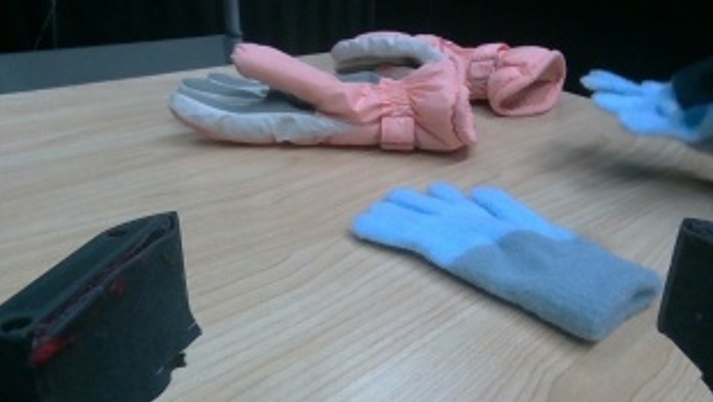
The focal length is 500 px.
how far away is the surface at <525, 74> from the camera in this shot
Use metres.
0.407 metres
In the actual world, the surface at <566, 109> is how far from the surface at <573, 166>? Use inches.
5.6 inches
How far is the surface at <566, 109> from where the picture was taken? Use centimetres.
45.8 centimetres
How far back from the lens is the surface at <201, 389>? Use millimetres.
163 millimetres
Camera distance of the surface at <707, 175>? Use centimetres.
33.1 centimetres
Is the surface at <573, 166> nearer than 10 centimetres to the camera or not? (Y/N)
N
